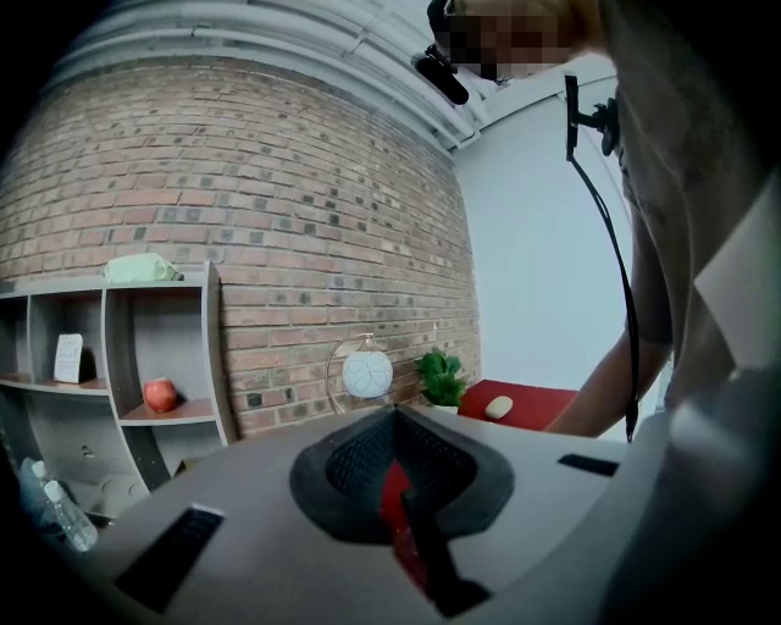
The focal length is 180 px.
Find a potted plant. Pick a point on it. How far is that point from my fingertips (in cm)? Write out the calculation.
Where the fingertips would meet: at (402, 398), depth ≈ 11.0 cm
Potted plant: at (437, 370), depth ≈ 71.8 cm
Ahead = object depth − fingertip depth = 71.8 − 11.0 = 60.8 cm
Right of the fingertips ≈ 18.5 cm
Down from the fingertips ≈ 17.7 cm
Total distance = √(ahead² + right² + down²) = √(60.8² + 18.5² + 17.7²) = 66.0 cm
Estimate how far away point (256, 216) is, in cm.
45.5
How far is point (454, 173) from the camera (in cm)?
130.0
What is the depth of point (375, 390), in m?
0.42
